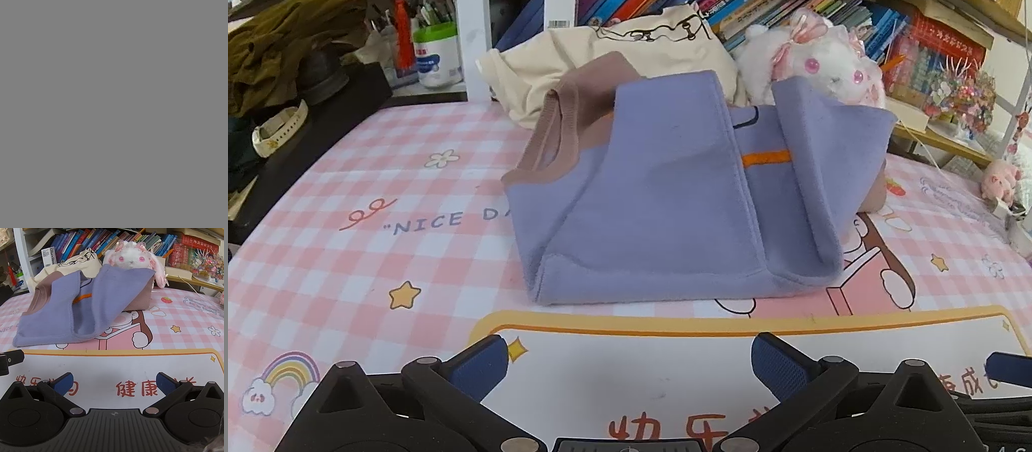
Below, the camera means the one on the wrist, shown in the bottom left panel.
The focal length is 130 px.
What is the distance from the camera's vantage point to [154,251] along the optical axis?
0.417 meters

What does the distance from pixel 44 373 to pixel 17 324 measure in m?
0.240

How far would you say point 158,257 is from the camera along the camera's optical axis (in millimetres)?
401

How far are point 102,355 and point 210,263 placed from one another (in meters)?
0.572

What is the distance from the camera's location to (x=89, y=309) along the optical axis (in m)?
0.292

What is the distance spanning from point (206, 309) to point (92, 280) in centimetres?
37.6

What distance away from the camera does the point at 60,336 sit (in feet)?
0.846

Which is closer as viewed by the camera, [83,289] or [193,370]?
[193,370]

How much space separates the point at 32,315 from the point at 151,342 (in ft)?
1.100

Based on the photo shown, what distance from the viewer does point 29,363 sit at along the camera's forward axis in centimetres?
22.0

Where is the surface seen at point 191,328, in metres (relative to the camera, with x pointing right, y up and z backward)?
(0.194, 0.030, -0.273)

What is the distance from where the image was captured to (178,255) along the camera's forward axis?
0.395m

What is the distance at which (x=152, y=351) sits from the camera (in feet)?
0.757

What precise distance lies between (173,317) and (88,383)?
10.13 inches

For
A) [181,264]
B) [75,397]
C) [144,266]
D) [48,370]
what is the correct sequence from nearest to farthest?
[75,397], [48,370], [144,266], [181,264]

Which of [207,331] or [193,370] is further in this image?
[207,331]

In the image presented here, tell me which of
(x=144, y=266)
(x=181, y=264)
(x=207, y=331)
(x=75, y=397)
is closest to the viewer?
(x=75, y=397)

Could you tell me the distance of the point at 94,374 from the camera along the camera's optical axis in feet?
0.666

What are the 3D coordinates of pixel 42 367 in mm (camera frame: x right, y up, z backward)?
(-133, -52, -215)

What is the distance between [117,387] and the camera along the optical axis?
7.32 inches

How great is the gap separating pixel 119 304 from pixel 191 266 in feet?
1.393

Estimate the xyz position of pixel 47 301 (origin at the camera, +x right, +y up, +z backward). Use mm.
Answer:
(-213, 126, -372)
